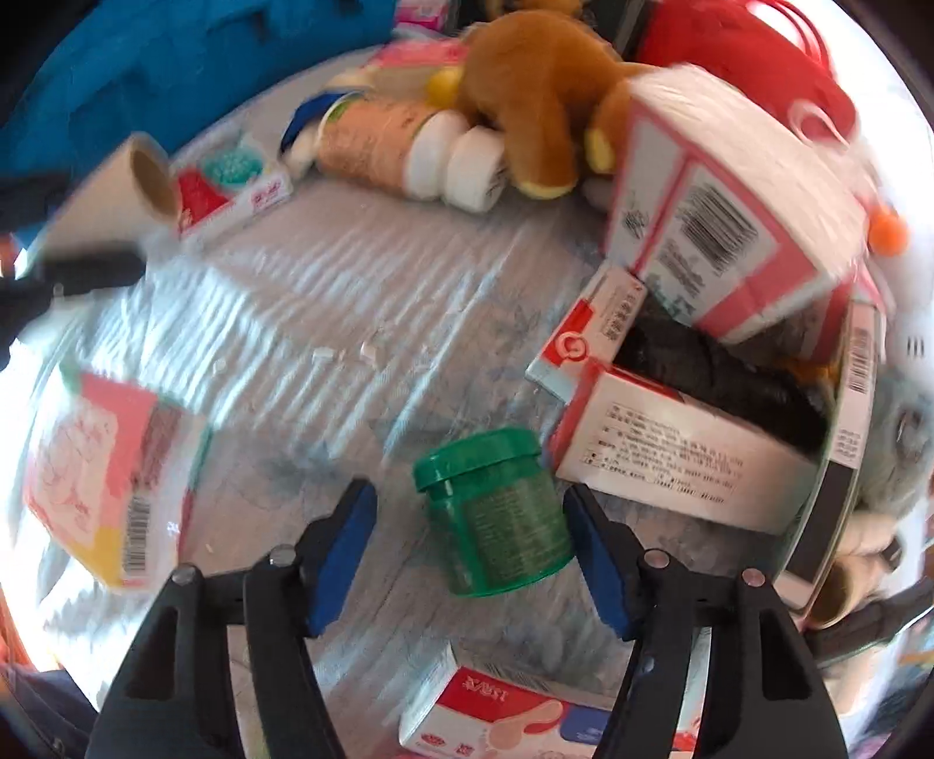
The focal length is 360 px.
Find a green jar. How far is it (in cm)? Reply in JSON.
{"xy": [494, 507], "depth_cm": 8.8}
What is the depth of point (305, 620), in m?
0.060
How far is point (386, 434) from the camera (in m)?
0.131
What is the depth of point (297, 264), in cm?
15.5
